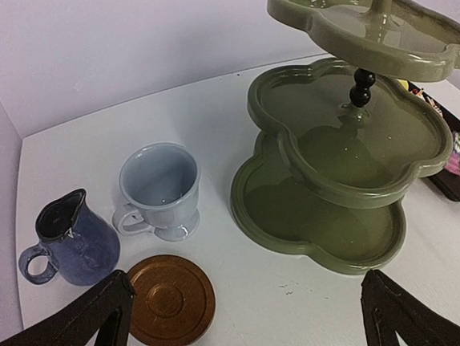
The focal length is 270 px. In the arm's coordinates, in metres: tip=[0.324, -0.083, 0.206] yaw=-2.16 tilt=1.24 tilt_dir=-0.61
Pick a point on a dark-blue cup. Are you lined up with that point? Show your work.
Dark-blue cup: at (78, 243)
Spot straight below the gripper: (237, 340)
Offset right in the image ≈ -0.168 m
Offset up in the image ≈ 0.069 m
Image right, in the arm's axes = (cos(yaw), sin(yaw)) = (cos(-2.16), sin(-2.16)) = (-0.556, -0.831)
Image up, in the arm's axes = (-sin(yaw), cos(yaw)) = (0.831, -0.556)
Move = offset right · image right + offset up · image up = -0.168 · (-0.556, -0.831) + 0.069 · (0.831, -0.556) = (0.151, 0.101) m
Goal = tip + move = (0.324, -0.083) + (0.151, 0.101) = (0.475, 0.018) m
Distance to move = √(0.151² + 0.101²) = 0.182 m
Lined up (within 0.02 m)? 0.182 ≥ 0.02, so no
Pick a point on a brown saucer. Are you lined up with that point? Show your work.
Brown saucer: at (173, 310)
Spot straight below the gripper: (237, 340)
Offset right in the image ≈ -0.069 m
Offset up in the image ≈ 0.029 m
Image right, in the arm's axes = (cos(yaw), sin(yaw)) = (cos(-2.16), sin(-2.16)) = (-0.556, -0.831)
Image up, in the arm's axes = (-sin(yaw), cos(yaw)) = (0.831, -0.556)
Move = offset right · image right + offset up · image up = -0.069 · (-0.556, -0.831) + 0.029 · (0.831, -0.556) = (0.062, 0.041) m
Goal = tip + move = (0.324, -0.083) + (0.062, 0.041) = (0.386, -0.042) m
Distance to move = √(0.062² + 0.041²) = 0.074 m
Lined up (within 0.02 m)? 0.074 ≥ 0.02, so no
